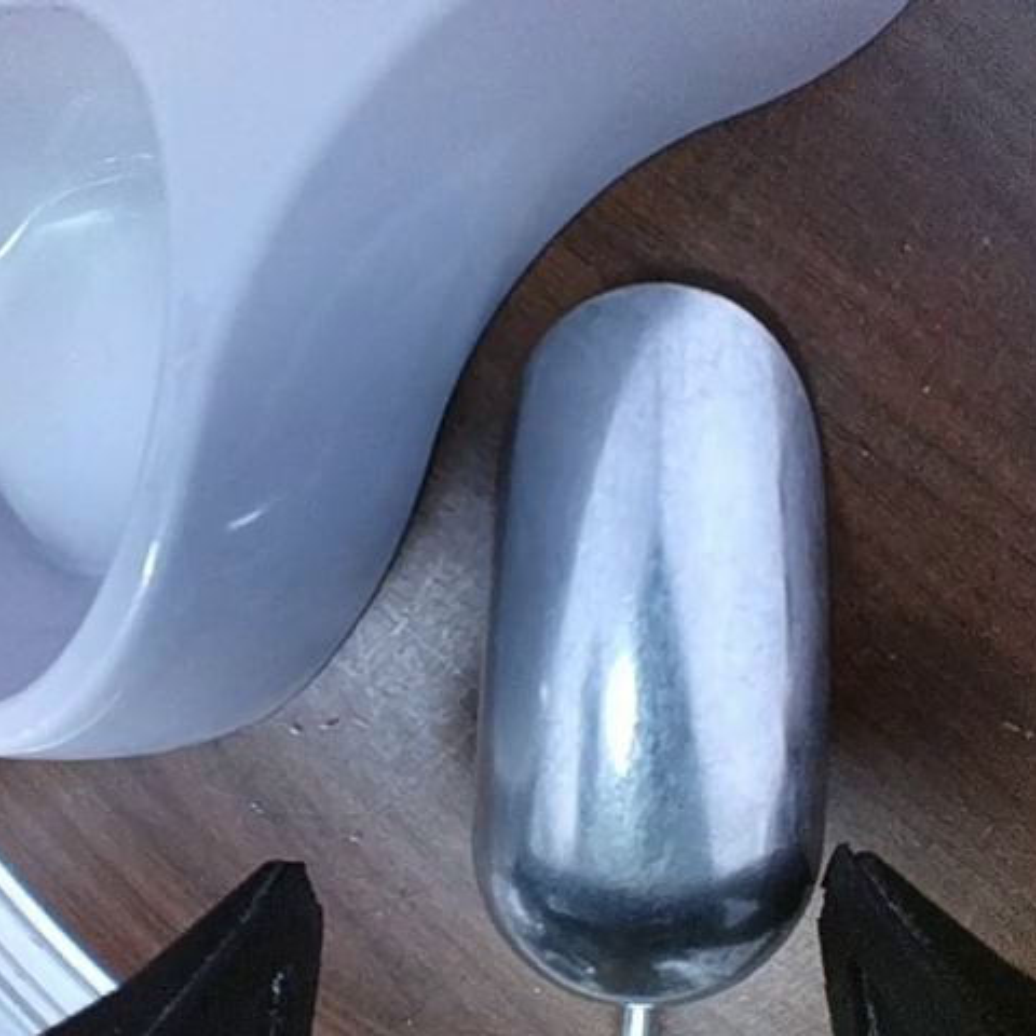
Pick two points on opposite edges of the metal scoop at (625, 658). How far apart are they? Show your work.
True span ≈ 5.1 cm
Opposite edges: (489, 653), (825, 667)
Span in the image = √((825 − 489)² + (667 − 653)²) = 336 px
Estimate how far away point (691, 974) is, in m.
0.092
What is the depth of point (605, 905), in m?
0.094
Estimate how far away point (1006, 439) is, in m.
0.110
